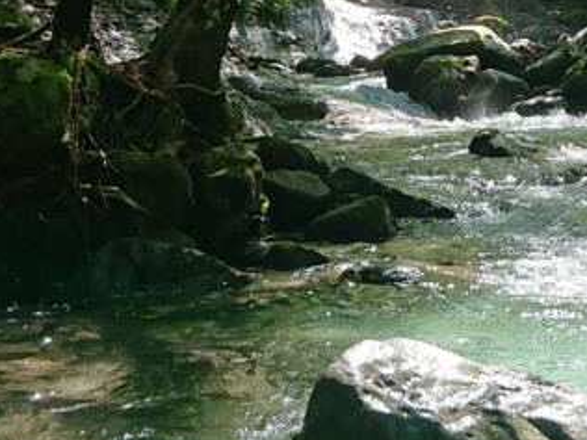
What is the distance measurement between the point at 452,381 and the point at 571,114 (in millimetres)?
17129

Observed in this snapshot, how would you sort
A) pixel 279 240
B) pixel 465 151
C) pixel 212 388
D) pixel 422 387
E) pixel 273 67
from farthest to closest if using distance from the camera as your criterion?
pixel 273 67
pixel 465 151
pixel 279 240
pixel 212 388
pixel 422 387

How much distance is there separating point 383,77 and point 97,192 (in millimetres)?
17635

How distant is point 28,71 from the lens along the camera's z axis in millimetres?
7875

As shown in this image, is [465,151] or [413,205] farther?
[465,151]

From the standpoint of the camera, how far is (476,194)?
12.6m

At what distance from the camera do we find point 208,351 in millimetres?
6578

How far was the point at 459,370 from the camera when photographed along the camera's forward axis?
4.99 meters

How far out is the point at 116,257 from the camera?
8313 mm

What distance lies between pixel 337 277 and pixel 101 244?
1868 mm

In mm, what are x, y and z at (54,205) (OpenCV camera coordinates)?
(-1801, -107, 8228)

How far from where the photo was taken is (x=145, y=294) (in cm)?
805

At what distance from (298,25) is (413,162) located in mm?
14551

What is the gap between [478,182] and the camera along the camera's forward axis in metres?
13.3

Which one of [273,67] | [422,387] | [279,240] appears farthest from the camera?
[273,67]

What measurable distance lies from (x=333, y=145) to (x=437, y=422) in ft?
40.6

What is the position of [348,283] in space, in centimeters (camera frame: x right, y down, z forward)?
(44, 50, 828)

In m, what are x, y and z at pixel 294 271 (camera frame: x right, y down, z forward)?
(0.01, 0.44, 8.72)

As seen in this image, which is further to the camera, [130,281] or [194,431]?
[130,281]

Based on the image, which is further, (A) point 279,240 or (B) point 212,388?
(A) point 279,240

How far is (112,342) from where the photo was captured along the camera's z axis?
679cm

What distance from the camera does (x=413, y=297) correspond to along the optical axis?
779 cm

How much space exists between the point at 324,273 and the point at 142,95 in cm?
226
